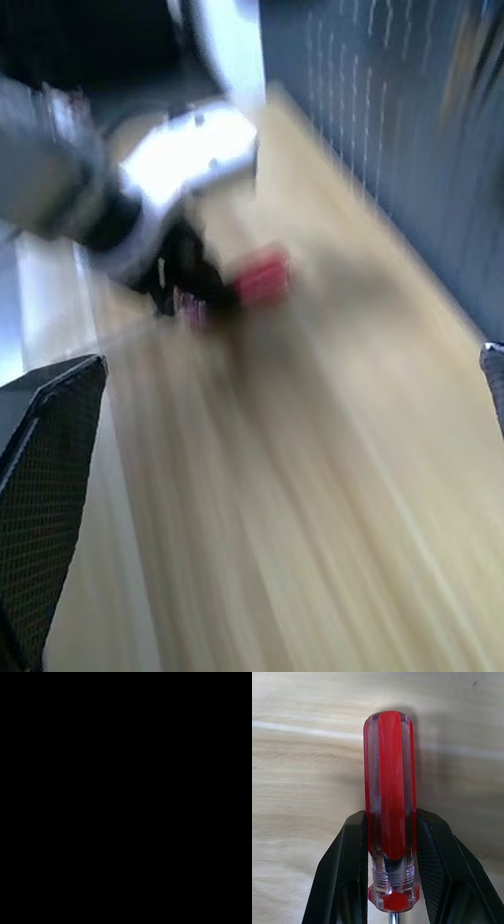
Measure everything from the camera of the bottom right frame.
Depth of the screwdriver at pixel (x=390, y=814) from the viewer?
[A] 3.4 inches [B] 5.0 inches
[A]
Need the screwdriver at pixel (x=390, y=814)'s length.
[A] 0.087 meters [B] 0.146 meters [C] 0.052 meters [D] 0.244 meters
[A]
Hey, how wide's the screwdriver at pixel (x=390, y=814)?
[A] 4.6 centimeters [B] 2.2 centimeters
[B]
